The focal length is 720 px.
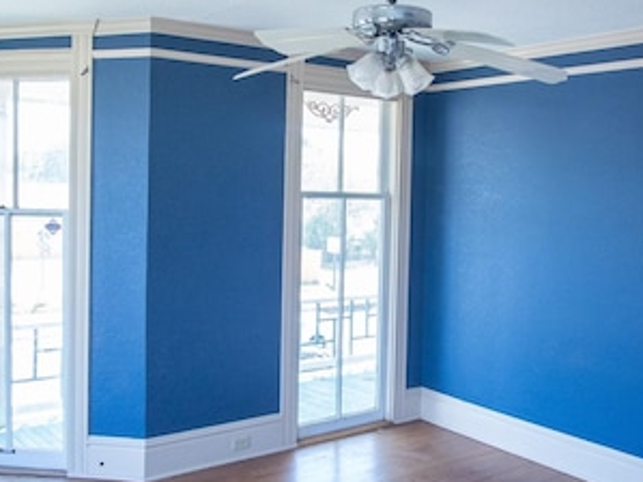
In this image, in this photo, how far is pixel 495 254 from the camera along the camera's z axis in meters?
4.93

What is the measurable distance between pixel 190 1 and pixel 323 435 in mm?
2999

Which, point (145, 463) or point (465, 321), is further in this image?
point (465, 321)

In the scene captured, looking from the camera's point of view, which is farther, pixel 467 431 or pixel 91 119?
pixel 467 431

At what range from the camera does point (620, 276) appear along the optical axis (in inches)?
165

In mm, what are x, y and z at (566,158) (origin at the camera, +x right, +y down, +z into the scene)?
(1518, -513, 4456)

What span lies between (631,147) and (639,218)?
1.35 ft

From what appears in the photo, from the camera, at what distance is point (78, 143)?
425cm

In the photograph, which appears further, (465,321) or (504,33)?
(465,321)

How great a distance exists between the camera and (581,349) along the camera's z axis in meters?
4.40

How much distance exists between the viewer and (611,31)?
13.5ft

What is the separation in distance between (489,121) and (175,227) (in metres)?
2.25

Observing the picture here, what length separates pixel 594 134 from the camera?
14.1 ft

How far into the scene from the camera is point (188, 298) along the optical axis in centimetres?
435

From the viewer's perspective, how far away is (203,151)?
435cm

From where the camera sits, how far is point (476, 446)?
495 centimetres

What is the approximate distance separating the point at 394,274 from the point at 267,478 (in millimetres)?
1739

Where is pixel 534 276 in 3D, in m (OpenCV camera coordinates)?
(1.38, 0.23, 4.67)

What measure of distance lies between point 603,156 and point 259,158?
2081 mm

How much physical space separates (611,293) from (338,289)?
180 centimetres

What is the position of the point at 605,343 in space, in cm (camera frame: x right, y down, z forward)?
(168, 60, 427)
